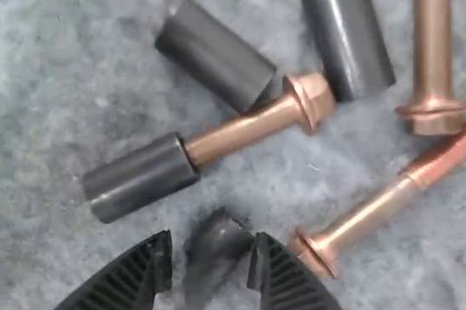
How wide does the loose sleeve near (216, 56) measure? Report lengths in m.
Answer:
0.018 m
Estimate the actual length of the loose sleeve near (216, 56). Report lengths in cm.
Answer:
3.7 cm
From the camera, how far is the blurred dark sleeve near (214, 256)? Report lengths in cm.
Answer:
13.5 cm
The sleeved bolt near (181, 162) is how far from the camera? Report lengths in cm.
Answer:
12.5 cm
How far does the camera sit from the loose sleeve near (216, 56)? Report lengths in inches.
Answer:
4.6 in
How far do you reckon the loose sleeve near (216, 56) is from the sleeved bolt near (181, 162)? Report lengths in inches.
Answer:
1.4 in
